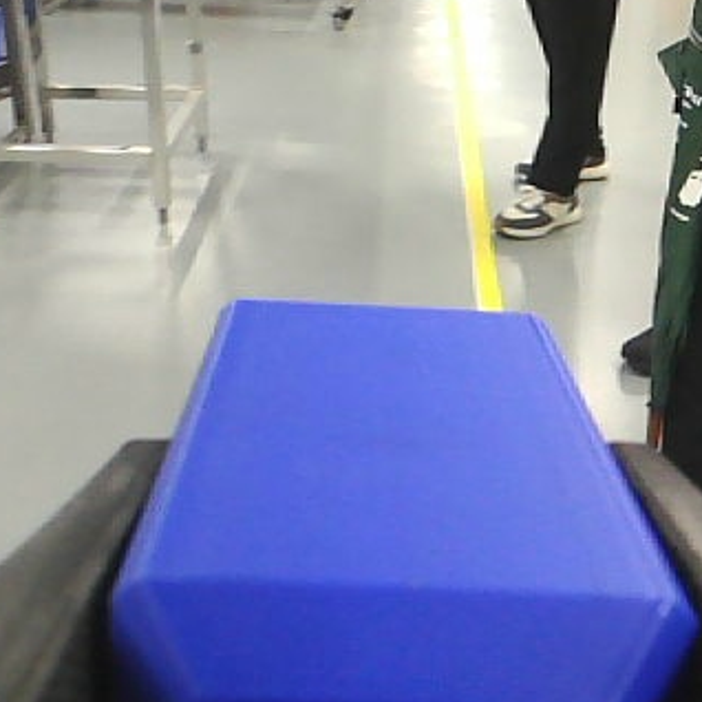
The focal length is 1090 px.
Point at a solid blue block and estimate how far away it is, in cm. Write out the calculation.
Location: (398, 599)
Edge pixels: (126, 557), (665, 557)
Apparent size = 665 - 126 = 539 px
Actual size ≈ 4.3 cm
Depth = focal length × actual size / apparent size = 1090 × 4.3 / 539 = 8.7 cm
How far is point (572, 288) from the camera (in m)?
2.500
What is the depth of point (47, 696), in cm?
7.2
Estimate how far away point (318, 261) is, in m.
2.583
